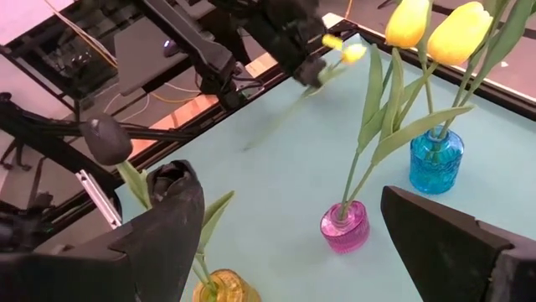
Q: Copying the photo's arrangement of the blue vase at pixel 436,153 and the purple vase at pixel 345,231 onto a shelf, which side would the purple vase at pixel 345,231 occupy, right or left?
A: left
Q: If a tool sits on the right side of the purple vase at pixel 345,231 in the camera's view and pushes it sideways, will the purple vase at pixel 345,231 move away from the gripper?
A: no
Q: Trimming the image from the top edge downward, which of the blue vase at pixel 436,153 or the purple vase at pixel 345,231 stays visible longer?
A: the purple vase
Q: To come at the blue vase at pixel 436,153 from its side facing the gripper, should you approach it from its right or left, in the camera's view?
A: left
